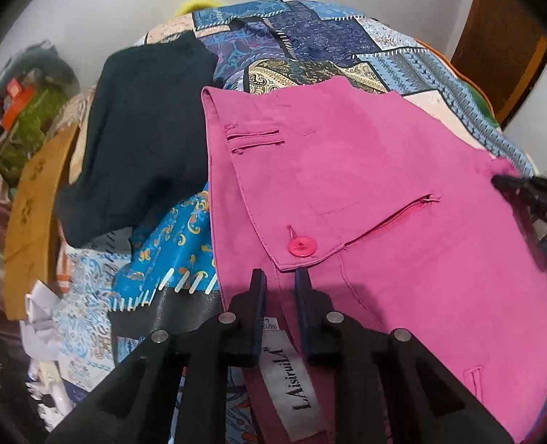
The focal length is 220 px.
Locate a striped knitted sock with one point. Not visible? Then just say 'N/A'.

N/A

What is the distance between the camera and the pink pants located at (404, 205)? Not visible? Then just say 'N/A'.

approx. 13.6 cm

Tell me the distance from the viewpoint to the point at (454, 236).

approx. 12.2 cm

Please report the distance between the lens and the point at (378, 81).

approx. 29.5 cm

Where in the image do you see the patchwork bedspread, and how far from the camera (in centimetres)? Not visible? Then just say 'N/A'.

(314, 36), 35.3 cm

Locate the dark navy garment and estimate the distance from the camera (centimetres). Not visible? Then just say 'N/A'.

(141, 133), 19.2 cm

